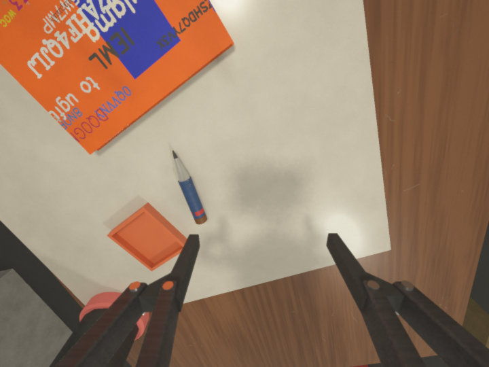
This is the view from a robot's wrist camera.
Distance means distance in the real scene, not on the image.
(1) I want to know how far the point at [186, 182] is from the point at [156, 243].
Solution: approximately 100 millimetres
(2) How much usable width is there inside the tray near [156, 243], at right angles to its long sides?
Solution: approximately 55 millimetres
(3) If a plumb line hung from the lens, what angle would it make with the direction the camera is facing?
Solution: approximately 25°
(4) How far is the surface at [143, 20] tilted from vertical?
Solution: approximately 90°
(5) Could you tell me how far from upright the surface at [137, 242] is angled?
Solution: approximately 90°
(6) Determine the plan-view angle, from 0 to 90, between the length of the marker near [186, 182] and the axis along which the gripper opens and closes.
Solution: approximately 76°
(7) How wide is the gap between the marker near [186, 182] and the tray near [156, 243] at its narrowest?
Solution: approximately 30 millimetres
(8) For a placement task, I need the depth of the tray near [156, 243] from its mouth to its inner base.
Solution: approximately 8 millimetres
